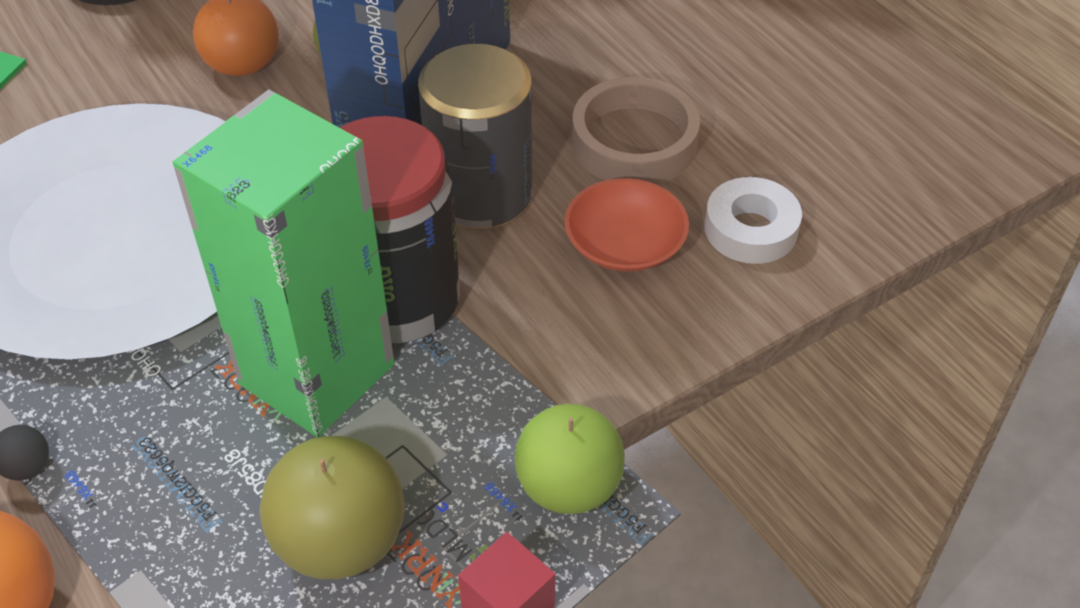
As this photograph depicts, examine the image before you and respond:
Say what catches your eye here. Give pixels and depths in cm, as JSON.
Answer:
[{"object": "bowl", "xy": [626, 224], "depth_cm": 90.6}, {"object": "can", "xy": [481, 130], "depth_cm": 83.4}]

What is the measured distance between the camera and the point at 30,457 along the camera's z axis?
2.476 feet

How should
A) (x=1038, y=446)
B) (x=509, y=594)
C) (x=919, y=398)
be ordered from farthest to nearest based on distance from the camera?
(x=1038, y=446) > (x=919, y=398) > (x=509, y=594)

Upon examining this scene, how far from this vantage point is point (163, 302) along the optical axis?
0.851 m

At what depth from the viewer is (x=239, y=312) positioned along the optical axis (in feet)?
2.437

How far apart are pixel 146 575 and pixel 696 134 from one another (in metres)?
0.480

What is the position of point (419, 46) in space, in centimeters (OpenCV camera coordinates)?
(-7.9, -16.9, 85.0)

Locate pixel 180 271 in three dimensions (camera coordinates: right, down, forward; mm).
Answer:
(-243, -22, 875)

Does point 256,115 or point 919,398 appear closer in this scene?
point 256,115

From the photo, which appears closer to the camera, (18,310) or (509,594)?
(509,594)

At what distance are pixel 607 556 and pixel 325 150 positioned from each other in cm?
27.7

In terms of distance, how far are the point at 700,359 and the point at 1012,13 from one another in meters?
0.371

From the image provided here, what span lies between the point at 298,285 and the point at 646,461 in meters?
1.151

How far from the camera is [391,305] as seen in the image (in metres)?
0.804

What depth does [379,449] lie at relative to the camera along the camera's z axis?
78.7 cm

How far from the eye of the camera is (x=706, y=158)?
0.955 m

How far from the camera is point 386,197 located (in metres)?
0.745

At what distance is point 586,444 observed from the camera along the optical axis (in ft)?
2.367
